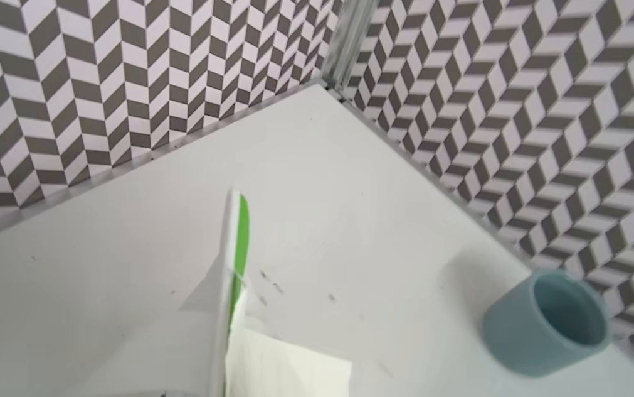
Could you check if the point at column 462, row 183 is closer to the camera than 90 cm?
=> Yes.
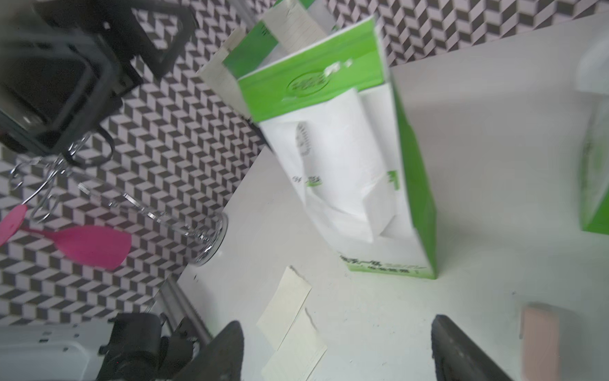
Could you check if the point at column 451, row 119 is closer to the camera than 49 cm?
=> Yes.
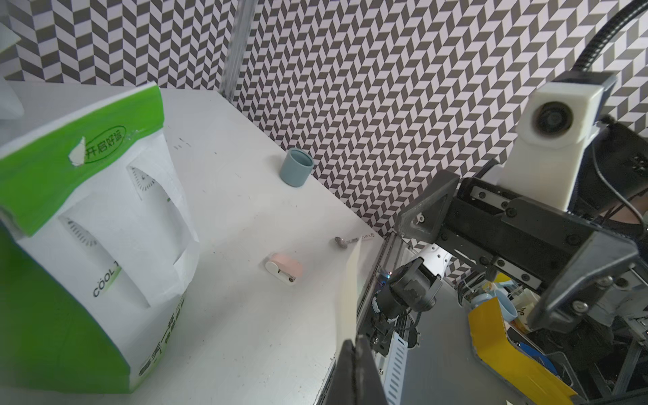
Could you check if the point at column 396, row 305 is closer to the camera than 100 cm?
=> Yes.
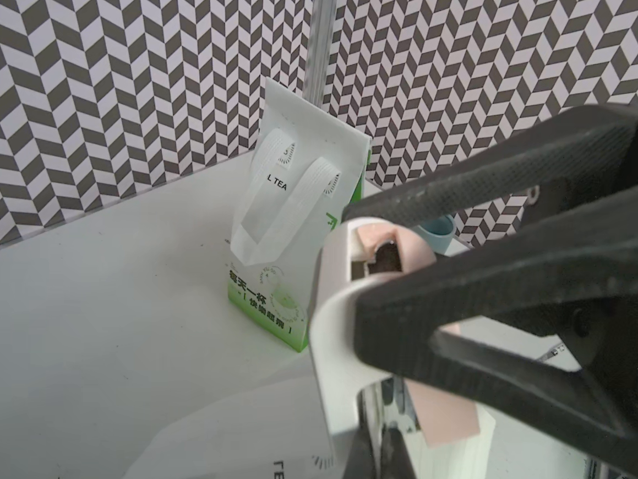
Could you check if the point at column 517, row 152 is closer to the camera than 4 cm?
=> No.
